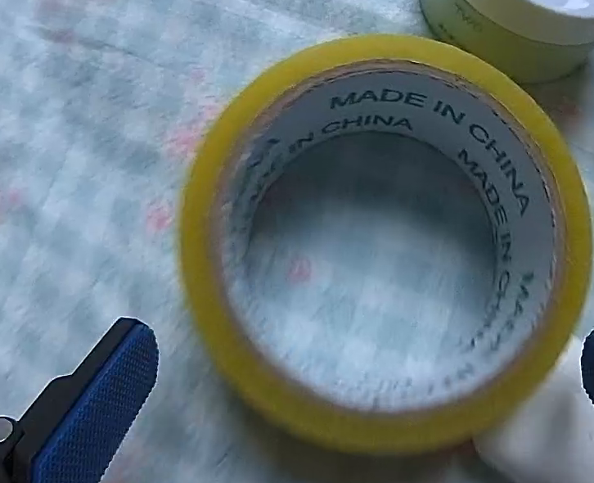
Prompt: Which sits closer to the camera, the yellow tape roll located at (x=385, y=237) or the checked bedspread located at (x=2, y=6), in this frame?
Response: the yellow tape roll

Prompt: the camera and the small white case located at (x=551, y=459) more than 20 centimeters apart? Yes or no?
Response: no

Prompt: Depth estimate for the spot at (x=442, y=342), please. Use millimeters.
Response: roughly 137 millimeters

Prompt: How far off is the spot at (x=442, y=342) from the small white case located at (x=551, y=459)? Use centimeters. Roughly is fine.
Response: roughly 5 centimeters

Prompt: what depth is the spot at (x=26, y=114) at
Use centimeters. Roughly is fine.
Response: roughly 16 centimeters

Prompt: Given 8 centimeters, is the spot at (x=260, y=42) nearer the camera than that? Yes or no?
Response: no

